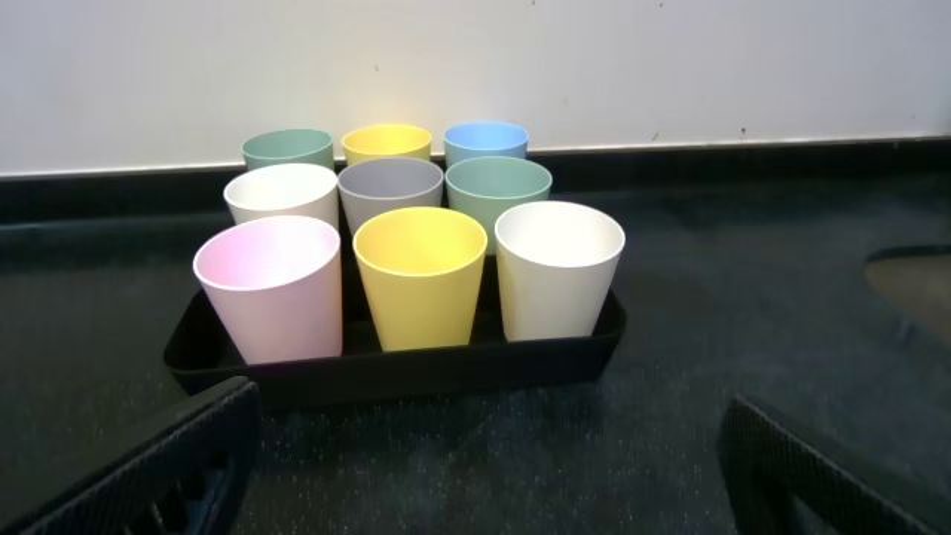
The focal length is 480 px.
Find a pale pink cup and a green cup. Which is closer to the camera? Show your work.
Pale pink cup: at (265, 266), depth ≈ 29.0 cm
Green cup: at (302, 146), depth ≈ 42.8 cm
Comparison: 29.0 < 42.8
Closer: pale pink cup
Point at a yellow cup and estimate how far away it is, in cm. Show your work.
Location: (421, 244)
Endpoints: (417, 206), (429, 347)
Span in the image = √((429 - 417)² + (347 - 206)²) = 142 px
Physical span ≈ 8.8 cm
Distance = focal length × physical span / span in the image = 480 × 8.8 / 142 = 29.7 cm
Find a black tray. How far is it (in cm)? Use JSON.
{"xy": [491, 364], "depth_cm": 27.6}
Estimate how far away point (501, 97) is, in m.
0.46
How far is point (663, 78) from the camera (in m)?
0.47
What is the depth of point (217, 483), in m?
0.09
